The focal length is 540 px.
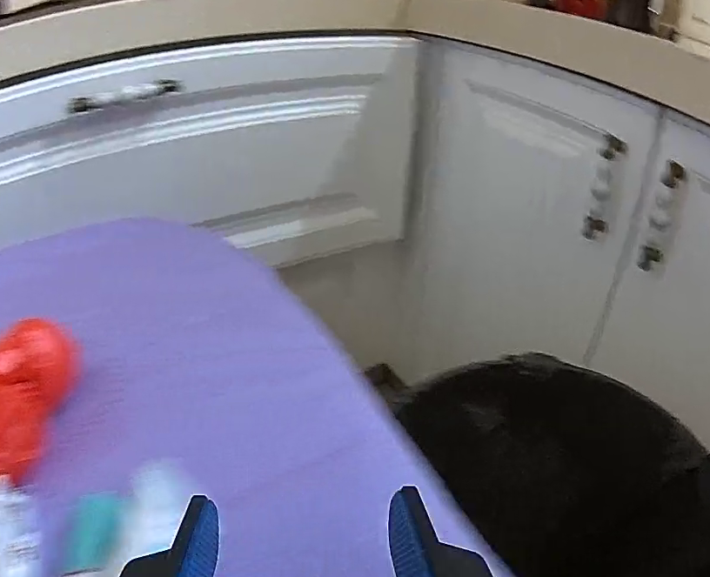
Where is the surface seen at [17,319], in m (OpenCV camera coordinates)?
(-0.200, 0.012, 0.273)

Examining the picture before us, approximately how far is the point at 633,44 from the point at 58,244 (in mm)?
526

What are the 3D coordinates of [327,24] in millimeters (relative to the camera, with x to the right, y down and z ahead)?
(-27, -338, 621)

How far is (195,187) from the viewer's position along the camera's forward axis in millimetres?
604

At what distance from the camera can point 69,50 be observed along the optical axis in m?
0.473

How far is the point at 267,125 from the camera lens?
0.618m

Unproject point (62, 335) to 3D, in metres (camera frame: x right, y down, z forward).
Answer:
(-0.131, 0.018, 0.214)

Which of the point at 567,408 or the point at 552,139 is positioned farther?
the point at 552,139

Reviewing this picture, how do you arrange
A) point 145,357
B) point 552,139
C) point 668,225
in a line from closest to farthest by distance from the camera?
point 145,357
point 668,225
point 552,139

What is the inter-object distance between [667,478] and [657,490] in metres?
0.014

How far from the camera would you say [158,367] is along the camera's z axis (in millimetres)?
243

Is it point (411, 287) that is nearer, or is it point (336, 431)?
point (336, 431)

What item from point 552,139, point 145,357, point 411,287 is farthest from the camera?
point 411,287

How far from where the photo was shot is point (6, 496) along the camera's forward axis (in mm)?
150

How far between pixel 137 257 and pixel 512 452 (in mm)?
316

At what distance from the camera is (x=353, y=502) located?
183mm

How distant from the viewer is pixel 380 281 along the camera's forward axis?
905 mm

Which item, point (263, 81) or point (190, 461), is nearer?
point (190, 461)

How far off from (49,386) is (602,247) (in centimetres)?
54.6

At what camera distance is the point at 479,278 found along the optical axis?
745 mm

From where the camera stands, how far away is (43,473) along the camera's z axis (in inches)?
7.19

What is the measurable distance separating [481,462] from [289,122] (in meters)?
0.450

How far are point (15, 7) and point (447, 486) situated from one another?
2.216ft
